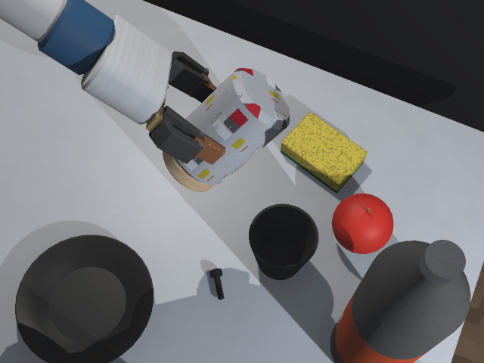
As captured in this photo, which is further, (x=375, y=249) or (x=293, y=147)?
(x=293, y=147)

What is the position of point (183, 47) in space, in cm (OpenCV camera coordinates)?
(-8.5, -19.5, 94.3)

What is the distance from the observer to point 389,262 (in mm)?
535

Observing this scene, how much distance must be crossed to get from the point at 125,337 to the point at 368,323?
308 millimetres

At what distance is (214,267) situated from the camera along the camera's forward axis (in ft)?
2.618

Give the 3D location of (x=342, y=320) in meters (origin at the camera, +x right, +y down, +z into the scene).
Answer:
(0.104, 0.145, 0.676)

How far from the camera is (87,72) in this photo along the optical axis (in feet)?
1.832

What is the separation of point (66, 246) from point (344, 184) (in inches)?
14.11

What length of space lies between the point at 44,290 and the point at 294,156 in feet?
1.157

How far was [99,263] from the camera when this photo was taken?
31.19 inches

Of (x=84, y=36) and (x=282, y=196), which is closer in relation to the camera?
(x=84, y=36)

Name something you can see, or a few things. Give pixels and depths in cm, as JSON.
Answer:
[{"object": "sponge", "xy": [323, 152], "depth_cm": 83.6}, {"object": "bolt", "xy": [218, 282], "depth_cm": 77.8}]

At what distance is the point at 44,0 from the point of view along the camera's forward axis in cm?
52.5

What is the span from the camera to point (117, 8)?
973mm

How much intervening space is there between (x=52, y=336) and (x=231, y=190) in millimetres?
281

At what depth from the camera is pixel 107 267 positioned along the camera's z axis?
2.595 ft

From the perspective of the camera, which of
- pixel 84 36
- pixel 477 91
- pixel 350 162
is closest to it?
pixel 84 36

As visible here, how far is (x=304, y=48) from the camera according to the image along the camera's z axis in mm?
1161
